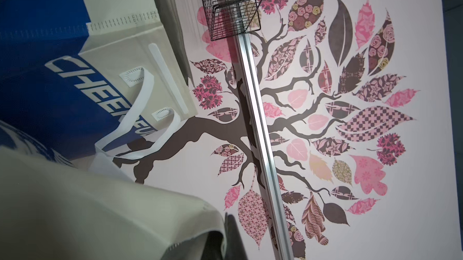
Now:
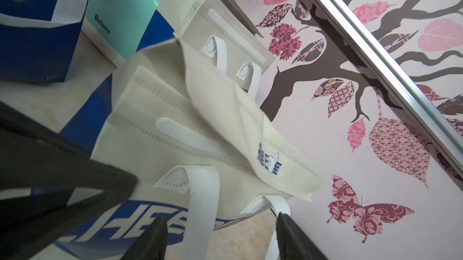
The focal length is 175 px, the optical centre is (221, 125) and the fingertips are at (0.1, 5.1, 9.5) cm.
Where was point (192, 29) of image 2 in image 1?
[117, 47]
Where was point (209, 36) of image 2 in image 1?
[138, 65]
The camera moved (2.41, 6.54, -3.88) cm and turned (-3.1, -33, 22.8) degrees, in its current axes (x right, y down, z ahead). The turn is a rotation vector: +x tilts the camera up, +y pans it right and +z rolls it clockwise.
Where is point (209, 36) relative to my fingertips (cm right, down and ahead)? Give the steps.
Same point in image 1: (138, 65)
Lens distortion: small, but non-square pixels can throw off triangulation
Depth by eye ≈ 26.5 cm
Right of the camera ≈ -1.8 cm
Down from the camera ≈ -12.5 cm
From the fingertips = (right, down, depth) - fingertips = (-1.8, -12.5, 26.5) - (0.1, 5.1, 9.5) = (-1.9, -17.6, 17.0) cm
Between the fingers? no
